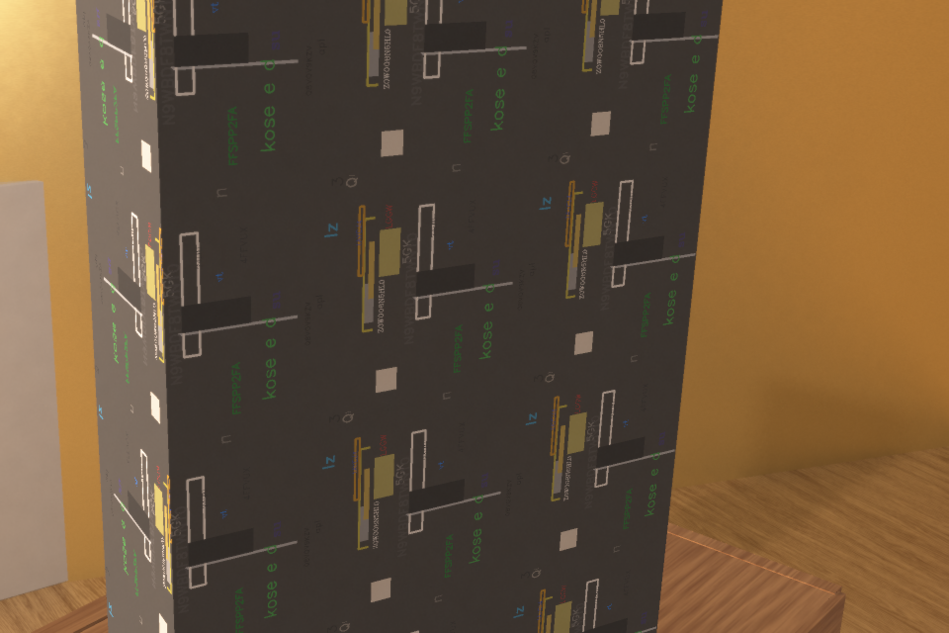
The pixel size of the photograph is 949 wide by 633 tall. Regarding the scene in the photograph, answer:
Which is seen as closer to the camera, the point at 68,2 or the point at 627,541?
the point at 627,541

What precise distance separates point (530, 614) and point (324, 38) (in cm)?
19.9

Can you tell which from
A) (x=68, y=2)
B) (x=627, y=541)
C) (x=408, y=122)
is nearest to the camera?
(x=408, y=122)

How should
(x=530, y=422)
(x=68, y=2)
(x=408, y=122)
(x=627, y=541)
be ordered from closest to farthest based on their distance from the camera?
(x=408, y=122) < (x=530, y=422) < (x=627, y=541) < (x=68, y=2)

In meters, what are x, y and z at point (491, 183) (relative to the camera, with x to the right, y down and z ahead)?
(0.005, -0.036, 0.388)

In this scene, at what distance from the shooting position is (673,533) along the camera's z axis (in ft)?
2.079

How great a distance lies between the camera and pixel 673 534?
634mm

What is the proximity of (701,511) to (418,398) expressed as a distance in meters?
3.581

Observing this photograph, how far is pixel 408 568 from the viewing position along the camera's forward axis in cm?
41.7

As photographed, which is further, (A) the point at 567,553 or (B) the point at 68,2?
(B) the point at 68,2

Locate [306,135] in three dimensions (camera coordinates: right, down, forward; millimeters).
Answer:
(-42, -45, 355)

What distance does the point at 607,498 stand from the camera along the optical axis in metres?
0.451

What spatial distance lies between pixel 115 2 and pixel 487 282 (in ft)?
0.409

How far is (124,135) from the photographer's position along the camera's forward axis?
35.7cm

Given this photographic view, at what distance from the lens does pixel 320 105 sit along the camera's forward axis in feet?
1.161

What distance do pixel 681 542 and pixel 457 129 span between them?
307 millimetres

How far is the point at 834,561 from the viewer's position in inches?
144.26

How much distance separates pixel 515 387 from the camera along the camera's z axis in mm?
416

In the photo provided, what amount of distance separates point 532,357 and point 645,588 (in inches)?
4.15

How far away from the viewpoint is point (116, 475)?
410 millimetres

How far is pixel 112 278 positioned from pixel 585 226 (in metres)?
0.134

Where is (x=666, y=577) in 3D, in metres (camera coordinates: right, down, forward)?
(0.081, 0.110, 0.599)
